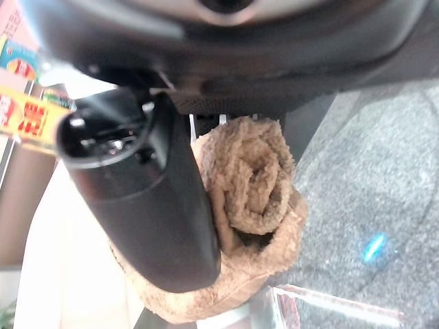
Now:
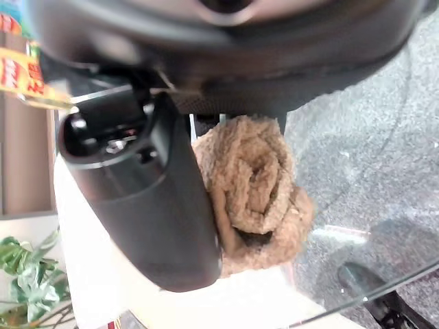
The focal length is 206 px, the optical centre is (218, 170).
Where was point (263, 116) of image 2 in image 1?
moved
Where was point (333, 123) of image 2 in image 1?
[365, 187]
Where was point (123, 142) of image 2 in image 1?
moved
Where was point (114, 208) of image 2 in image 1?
on the gripper
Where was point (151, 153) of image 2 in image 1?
moved
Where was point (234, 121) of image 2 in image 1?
moved
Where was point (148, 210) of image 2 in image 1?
on the gripper
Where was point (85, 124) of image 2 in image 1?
on the gripper
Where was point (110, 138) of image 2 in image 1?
on the gripper
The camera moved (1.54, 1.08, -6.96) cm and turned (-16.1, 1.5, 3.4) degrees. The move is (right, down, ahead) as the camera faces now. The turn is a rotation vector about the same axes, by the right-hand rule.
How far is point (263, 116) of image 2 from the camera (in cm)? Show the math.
In image 1: it moved, so can't triangulate
Estimated depth ≈ 7.7 cm
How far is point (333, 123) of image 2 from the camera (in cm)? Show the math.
In image 1: (365, 187)
Lens distortion: small
Without the rotation = (365, 187) rotated by (16.1, -1.5, -3.4) degrees = (359, 120)
Shift in x = 359 - 333 = 26 px
Pixels from centre = 359 - 218 = 141 px
Depth = (focal length · move right - pixels from centre · move ahead) / shift = (206 · 1.54 - 141 · (-6.96)) / 26 = (317.24 - (-981.36)) / 26 = 1298.6 / 26 = 49.9 cm
